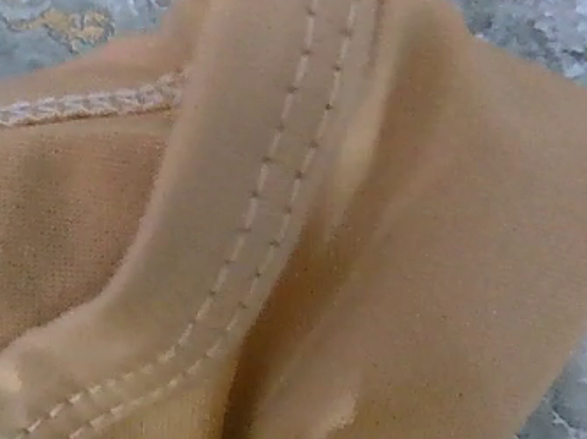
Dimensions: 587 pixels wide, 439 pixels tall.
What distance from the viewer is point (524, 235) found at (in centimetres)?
6.4

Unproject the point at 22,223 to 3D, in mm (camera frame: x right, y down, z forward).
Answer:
(-28, 0, 72)

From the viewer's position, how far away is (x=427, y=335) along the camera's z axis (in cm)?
6.4

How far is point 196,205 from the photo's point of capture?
2.64 inches

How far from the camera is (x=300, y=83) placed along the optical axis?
6.7 centimetres

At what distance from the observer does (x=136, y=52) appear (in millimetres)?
78

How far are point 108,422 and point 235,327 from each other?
0.018 metres

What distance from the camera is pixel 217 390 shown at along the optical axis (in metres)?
0.072

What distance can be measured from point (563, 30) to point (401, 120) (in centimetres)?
2.8

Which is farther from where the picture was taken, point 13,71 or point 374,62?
point 13,71

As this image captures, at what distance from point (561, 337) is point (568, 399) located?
0.084ft

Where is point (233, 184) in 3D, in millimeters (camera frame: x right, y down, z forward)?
(-6, -3, 67)

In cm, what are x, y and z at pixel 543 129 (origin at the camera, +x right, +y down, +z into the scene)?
(2.4, -0.9, 6.7)

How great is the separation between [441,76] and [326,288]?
0.023 m

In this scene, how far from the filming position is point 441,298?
0.210 feet

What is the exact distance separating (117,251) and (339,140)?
0.026 metres

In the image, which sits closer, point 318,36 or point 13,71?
point 318,36

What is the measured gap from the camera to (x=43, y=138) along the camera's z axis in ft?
0.238

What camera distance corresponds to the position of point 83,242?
0.073 m

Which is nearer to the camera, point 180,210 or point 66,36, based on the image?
point 180,210

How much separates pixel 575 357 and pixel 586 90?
33mm
